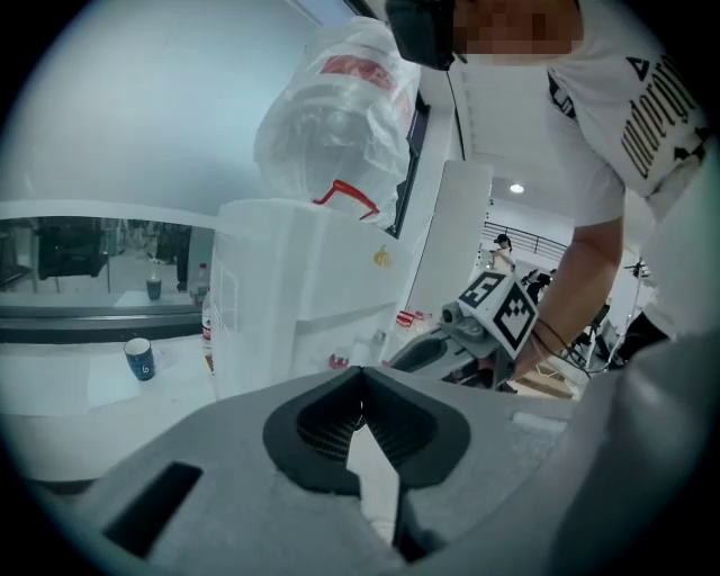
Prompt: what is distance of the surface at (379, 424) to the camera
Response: About 8.0 cm.

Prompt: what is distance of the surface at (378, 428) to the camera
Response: About 8.0 cm.

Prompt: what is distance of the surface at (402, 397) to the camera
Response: About 6.5 cm.

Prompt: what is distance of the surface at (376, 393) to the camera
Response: About 8.8 cm.

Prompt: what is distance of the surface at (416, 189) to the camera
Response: About 136.9 cm.

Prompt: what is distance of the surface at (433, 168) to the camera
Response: About 127.5 cm.

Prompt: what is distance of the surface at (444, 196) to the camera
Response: About 124.3 cm.

